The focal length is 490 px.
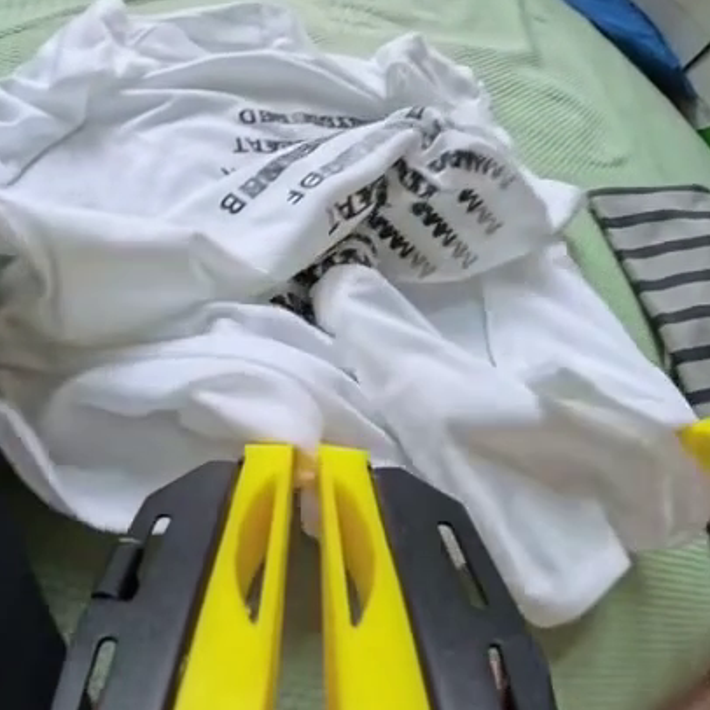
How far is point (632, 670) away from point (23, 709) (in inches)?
14.69

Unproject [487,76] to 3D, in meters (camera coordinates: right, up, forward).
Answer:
(0.161, 0.342, 0.553)

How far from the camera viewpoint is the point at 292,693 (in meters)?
0.185

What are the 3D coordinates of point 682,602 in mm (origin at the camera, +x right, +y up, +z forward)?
(271, -178, 312)

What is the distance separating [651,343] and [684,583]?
0.682 feet

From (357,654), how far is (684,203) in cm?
58.0

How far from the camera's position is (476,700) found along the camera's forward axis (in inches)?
2.39

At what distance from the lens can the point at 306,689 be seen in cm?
18.8

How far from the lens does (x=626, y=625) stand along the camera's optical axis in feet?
0.931

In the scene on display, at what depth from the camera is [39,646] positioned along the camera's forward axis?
12.4cm

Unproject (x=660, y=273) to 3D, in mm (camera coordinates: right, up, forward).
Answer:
(291, 91, 430)

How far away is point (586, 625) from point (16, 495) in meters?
0.343

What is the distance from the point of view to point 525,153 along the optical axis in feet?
1.607

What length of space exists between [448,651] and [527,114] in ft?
1.994

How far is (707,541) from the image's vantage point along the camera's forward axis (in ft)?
1.124

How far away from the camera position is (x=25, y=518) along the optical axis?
18.2cm

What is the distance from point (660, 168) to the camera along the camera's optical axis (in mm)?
670
